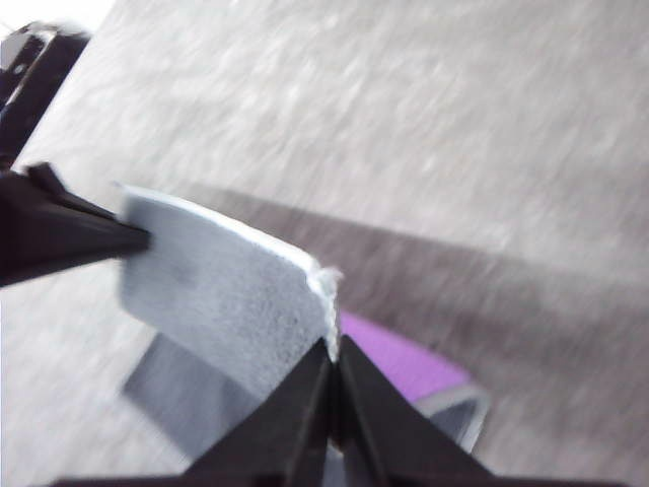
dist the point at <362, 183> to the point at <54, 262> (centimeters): 16.3
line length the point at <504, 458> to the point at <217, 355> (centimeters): 11.9
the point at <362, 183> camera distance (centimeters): 27.3
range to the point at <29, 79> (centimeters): 144.3
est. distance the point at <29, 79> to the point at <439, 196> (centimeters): 164.6
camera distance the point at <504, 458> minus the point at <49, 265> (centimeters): -3.4
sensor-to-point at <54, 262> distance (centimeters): 20.7
